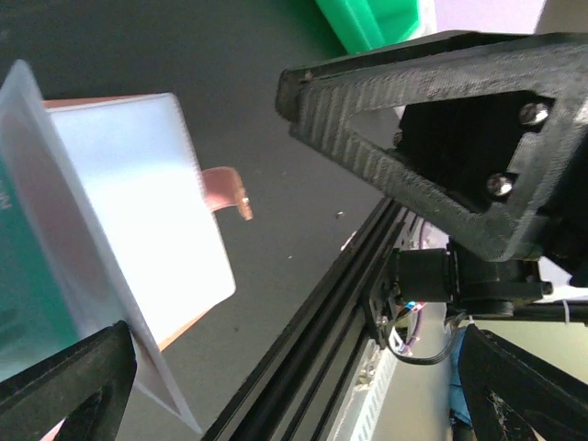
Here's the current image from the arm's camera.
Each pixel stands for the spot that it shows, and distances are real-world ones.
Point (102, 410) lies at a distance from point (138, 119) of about 4.2 in.
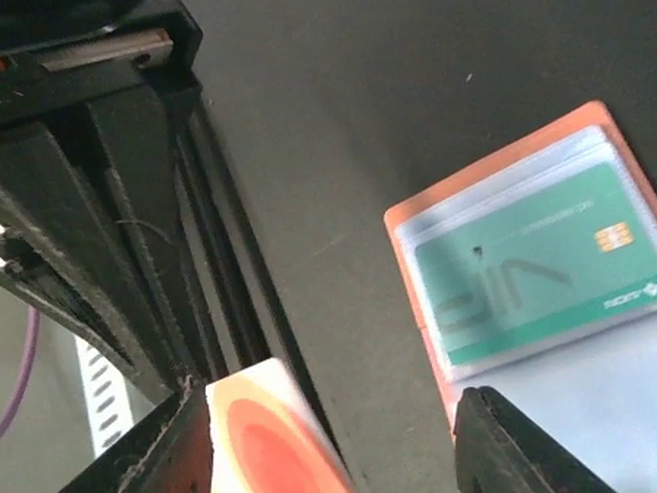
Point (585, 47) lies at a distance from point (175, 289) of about 7.8 in.
